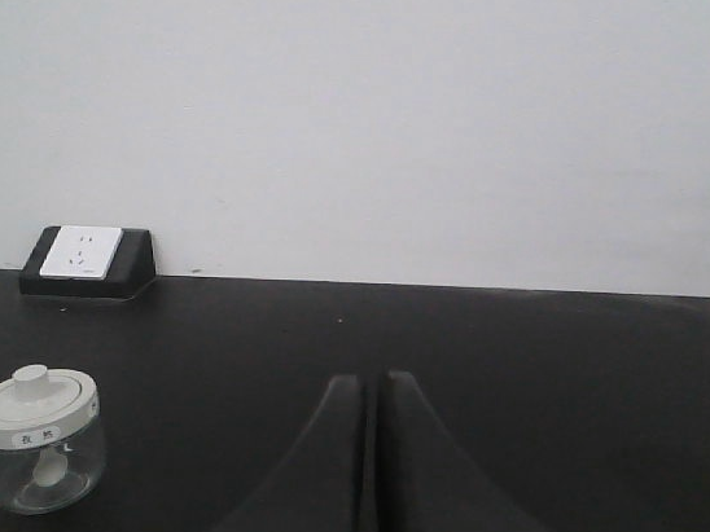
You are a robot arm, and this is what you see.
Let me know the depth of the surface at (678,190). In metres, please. Estimated at 0.822 m.
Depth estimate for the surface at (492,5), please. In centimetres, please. About 75.3 cm.
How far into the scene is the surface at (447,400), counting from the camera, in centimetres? Looks like 61.6 cm.
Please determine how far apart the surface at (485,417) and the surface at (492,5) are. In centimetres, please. Roughly 48.0 cm in a straight line.
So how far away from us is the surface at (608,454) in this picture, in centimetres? Around 53.7 cm.
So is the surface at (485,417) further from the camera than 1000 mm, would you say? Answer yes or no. no
